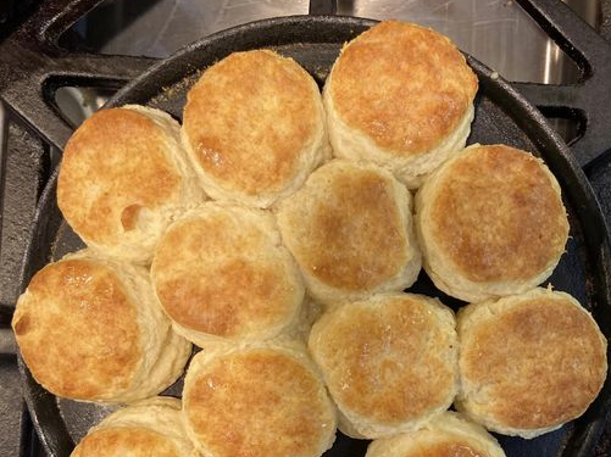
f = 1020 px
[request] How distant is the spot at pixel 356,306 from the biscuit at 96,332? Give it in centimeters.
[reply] 10.8 centimetres
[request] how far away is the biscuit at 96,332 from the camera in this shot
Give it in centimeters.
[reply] 42.2 centimetres
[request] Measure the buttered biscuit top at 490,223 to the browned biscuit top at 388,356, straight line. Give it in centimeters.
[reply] 6.9 centimetres
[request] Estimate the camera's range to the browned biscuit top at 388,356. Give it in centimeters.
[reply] 41.9 centimetres
